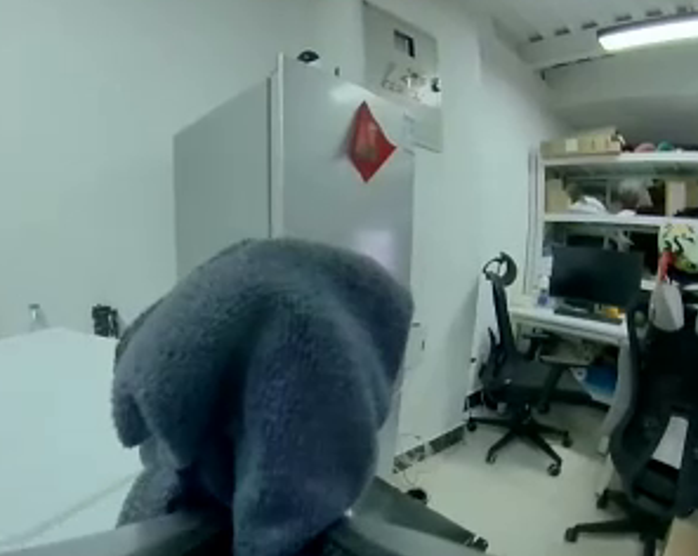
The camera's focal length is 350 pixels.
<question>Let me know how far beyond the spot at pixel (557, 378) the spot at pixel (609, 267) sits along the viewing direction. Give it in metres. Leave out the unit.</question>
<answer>0.51</answer>
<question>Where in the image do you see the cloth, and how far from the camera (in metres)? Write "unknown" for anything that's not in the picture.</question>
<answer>(262, 373), 0.08 meters</answer>
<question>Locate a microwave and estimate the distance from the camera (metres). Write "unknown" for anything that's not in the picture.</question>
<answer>unknown</answer>
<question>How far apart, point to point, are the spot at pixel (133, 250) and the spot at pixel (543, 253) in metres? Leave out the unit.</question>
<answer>2.81</answer>
